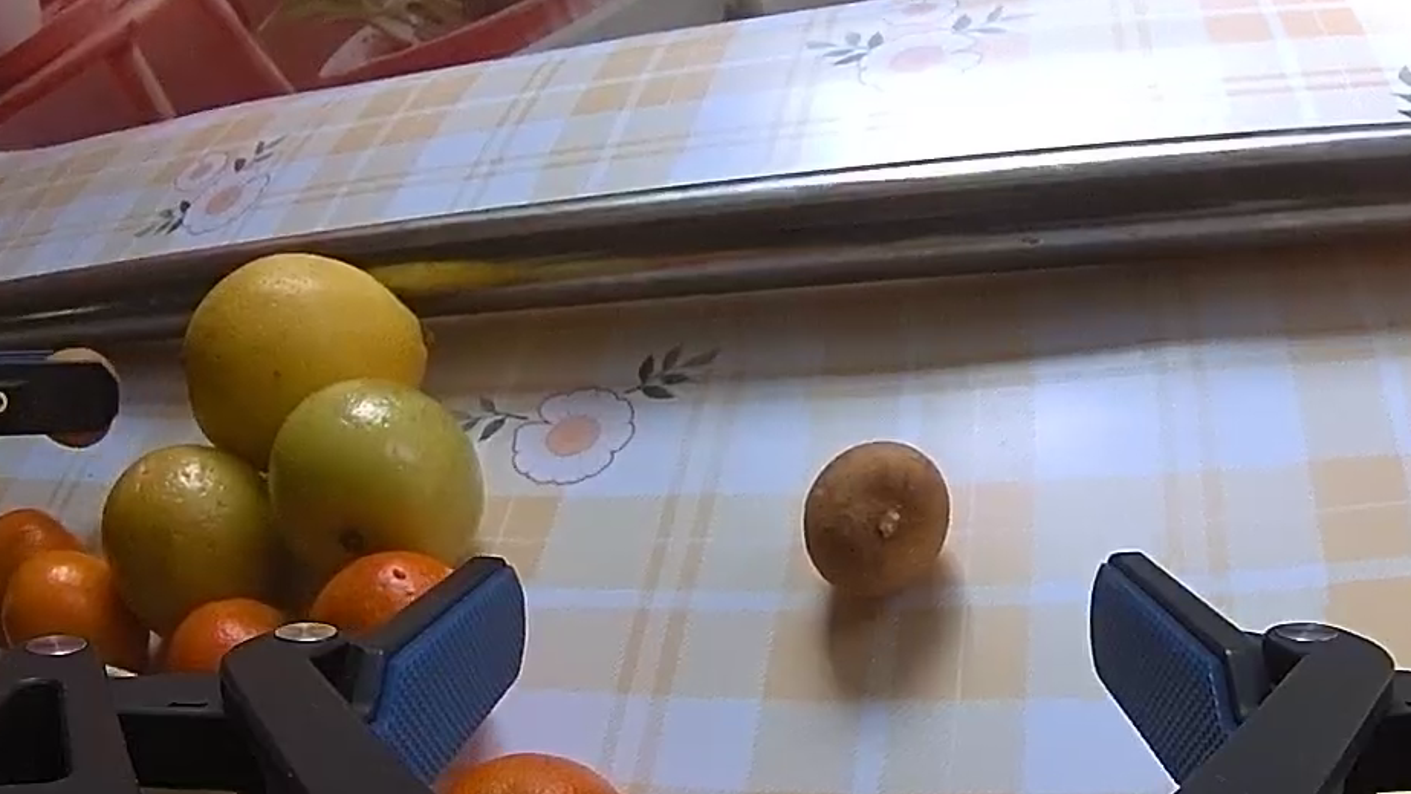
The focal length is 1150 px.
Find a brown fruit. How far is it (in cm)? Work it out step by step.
Position in the image: (873, 516)
Edge pixels: (876, 442), (876, 595)
Size in the image = 595 - 442 = 153 px
True size ~ 2.8 cm
Depth = focal length * true size / size in the image = 1150 * 2.8 / 153 = 21.0 cm
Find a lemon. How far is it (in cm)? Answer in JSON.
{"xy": [278, 329], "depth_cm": 24.5}
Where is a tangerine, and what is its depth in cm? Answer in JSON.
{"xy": [58, 591], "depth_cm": 22.0}
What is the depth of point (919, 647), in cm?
20.5
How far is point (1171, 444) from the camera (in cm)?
22.3
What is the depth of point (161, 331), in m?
0.326
